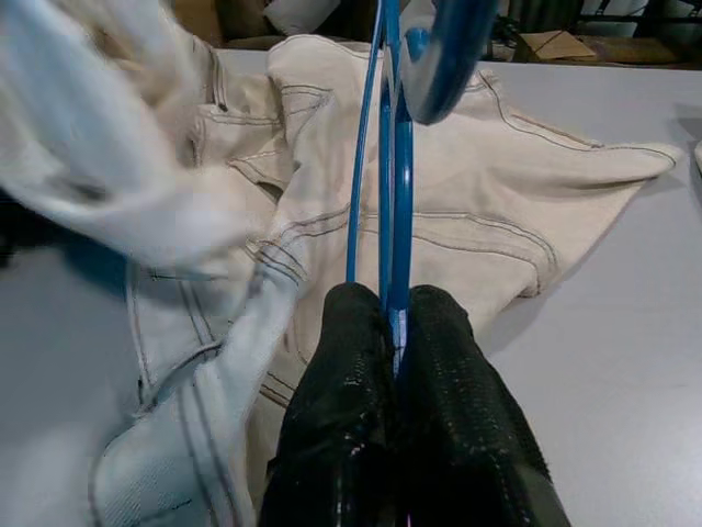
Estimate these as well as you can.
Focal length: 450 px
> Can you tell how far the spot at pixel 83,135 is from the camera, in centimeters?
16.5 centimeters
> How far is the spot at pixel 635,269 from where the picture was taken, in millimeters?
280 millimeters
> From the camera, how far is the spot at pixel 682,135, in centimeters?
43.5 centimeters
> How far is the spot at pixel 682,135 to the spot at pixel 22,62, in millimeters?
524 millimeters
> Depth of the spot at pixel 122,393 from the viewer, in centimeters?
20.3 centimeters
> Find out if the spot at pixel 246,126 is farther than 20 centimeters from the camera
yes
